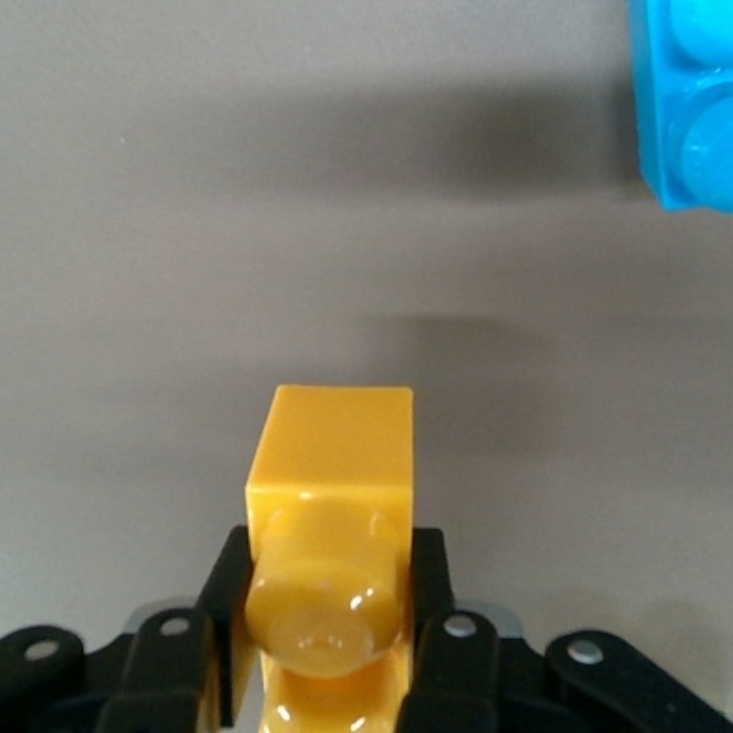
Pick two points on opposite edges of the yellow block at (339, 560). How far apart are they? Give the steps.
Physical span ~ 2.9 cm
Endpoints: (255, 559), (409, 562)
Apparent span = sqrt((409 - 255)**2 + (562 - 559)**2) = 154 px
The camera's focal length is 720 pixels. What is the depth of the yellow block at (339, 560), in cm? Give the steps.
Distance = focal length * physical span / apparent span = 720 * 2.9 / 154 = 13.6 cm
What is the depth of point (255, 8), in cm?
21.0
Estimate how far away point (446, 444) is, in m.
0.258
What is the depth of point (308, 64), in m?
0.214
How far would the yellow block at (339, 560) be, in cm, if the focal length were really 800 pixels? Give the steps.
Distance = focal length * physical span / apparent span = 800 * 2.9 / 154 = 15.1 cm
